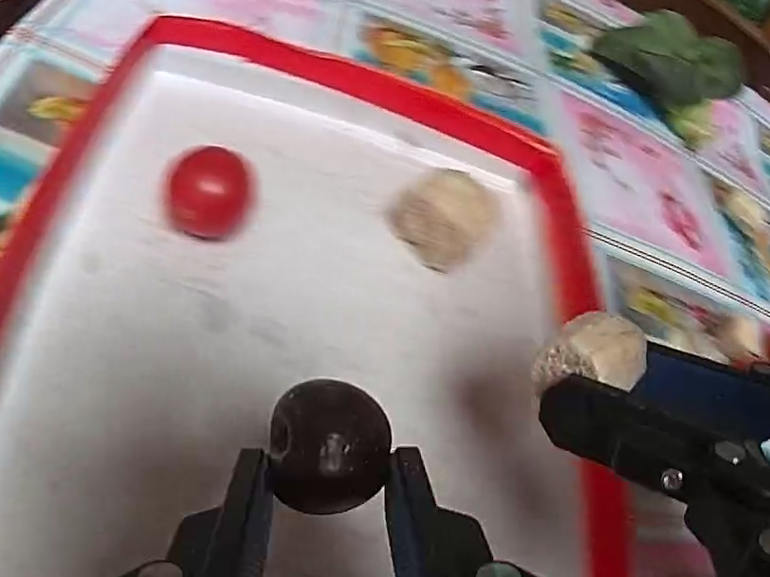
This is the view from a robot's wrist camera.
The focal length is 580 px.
> Give the depth of the dark round fruit at (331, 434) relative to the camera. In centimeters, please. No need to be exact.
Around 11 centimetres.
> Quick check: width of the red tomato at (210, 186) (centimeters)? No need to be exact.
Looks like 3 centimetres.
> Please give distance of the dark round fruit at (331, 434) from the red tomato at (210, 186). In centimeters, please. No need to be exact.
Just about 10 centimetres.
> Say the depth of the red tomato at (210, 186). In centimeters, please. No need to be exact.
18 centimetres, roughly.
> Check whether the dark round fruit at (331, 434) measures more than 1 centimetre from side to side.
Yes
